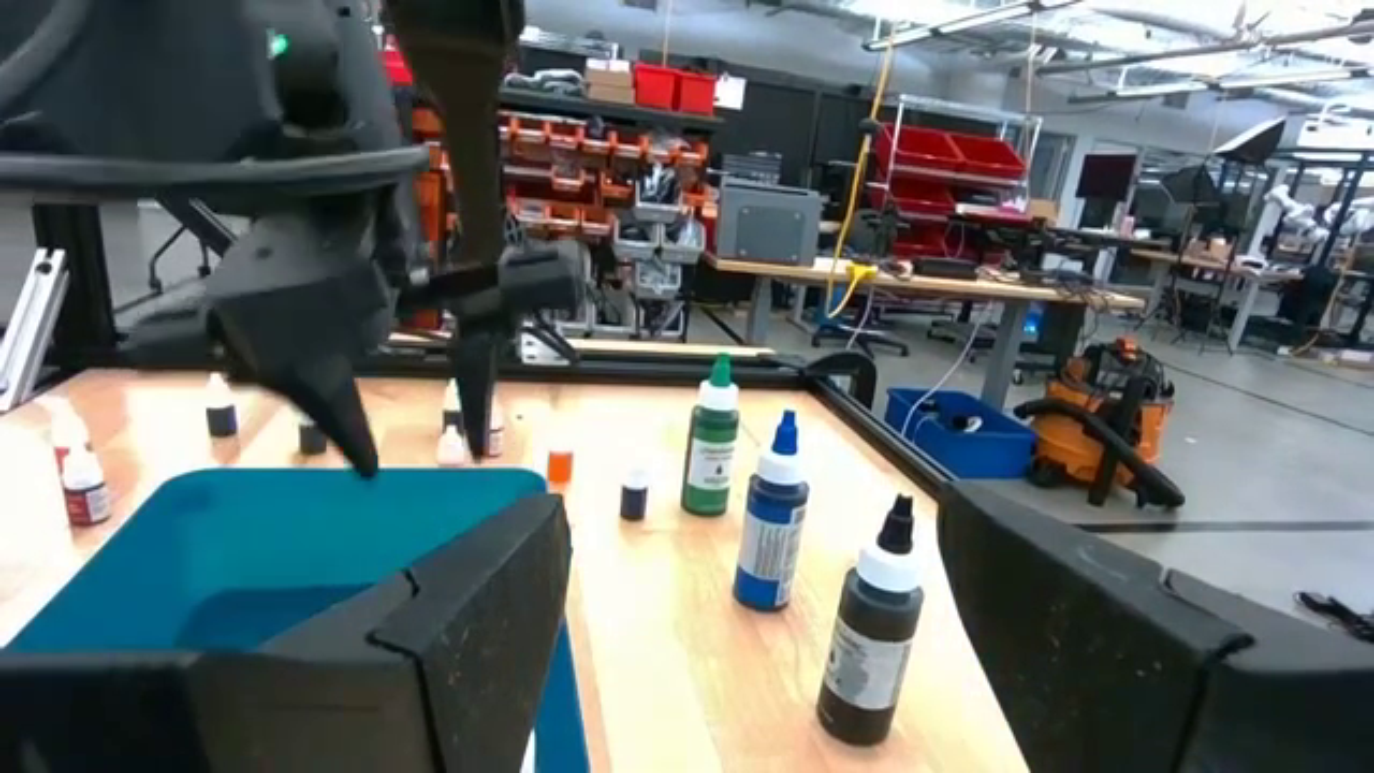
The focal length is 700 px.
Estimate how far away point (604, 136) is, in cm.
211.4
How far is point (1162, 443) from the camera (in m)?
3.234
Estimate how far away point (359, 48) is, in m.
0.253
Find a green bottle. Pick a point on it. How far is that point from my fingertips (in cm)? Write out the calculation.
Where the fingertips would meet: at (756, 509), depth ~ 10.9 cm
Green bottle: at (713, 432), depth ~ 48.5 cm
Ahead = object depth - fingertip depth = 48.5 - 10.9 = 37.6 cm
Right of the fingertips ~ 0.7 cm
Down from the fingertips ~ 1.0 cm
Straight-line distance = sqrt(ahead**2 + right**2 + down**2) = sqrt(37.6**2 + 0.7**2 + 1.0**2) = 37.6 cm
